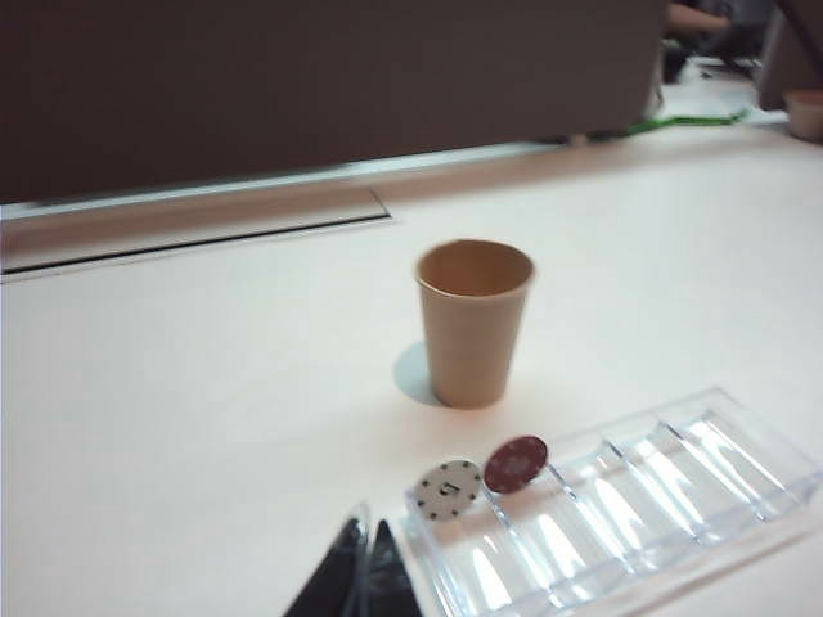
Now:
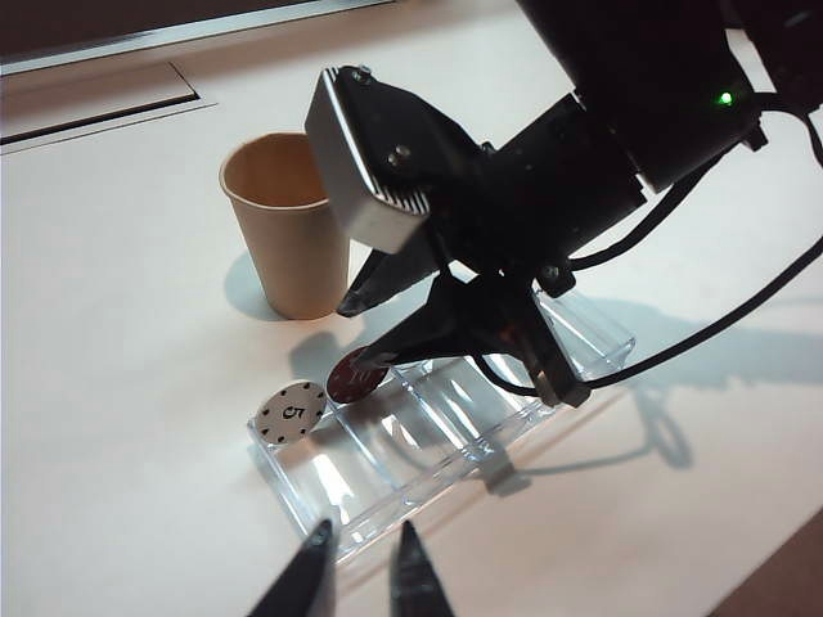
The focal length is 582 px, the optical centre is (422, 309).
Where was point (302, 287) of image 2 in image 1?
[468, 375]
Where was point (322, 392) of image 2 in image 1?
[478, 475]
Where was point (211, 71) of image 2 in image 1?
[405, 196]
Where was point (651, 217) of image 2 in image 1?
moved
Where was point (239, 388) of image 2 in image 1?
[399, 462]
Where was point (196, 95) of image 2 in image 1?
[388, 215]
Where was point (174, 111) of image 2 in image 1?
[369, 225]
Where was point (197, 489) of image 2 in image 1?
hidden
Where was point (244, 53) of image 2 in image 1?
[429, 183]
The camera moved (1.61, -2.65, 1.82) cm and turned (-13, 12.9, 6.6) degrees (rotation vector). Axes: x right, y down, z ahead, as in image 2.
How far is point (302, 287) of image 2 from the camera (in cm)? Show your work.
Same point in image 1: (468, 375)
Lens distortion: small
Without the rotation = (468, 375) rotated by (13, -12.9, -6.6) degrees = (336, 244)
Shift in y = 244 - 287 = -43 px
Pixels from centre = 244 - 309 = -65 px
Depth = (focal length * move down - pixels from centre * move ahead) / shift = (582 * (-2.65) - (-65) * 1.82) / (-43) = (-1542.3 - (-118.3)) / (-43) = -1424 / (-43) = 33.1 cm
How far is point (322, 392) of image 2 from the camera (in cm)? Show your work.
Same point in image 1: (478, 475)
Lens distortion: small
Without the rotation = (478, 475) rotated by (13, -12.9, -6.6) degrees = (357, 339)
Shift in y = 339 - 392 = -53 px
Pixels from centre = 339 - 309 = 30 px
Depth = (focal length * move down - pixels from centre * move ahead) / shift = (582 * (-2.65) - 30 * 1.82) / (-53) = (-1542.3 - 54.6) / (-53) = -1596.9 / (-53) = 30.1 cm
